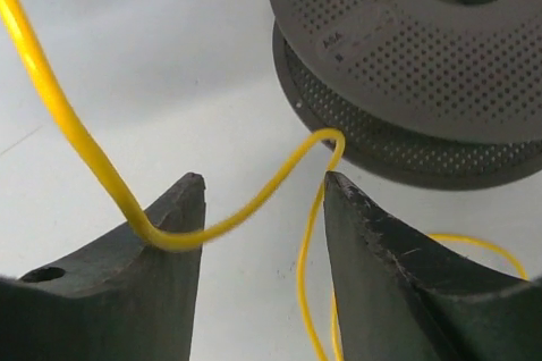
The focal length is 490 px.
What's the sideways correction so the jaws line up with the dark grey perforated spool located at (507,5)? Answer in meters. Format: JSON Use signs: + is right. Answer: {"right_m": 0.115}
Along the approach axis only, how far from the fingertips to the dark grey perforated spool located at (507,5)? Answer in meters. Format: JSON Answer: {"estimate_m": 0.110}
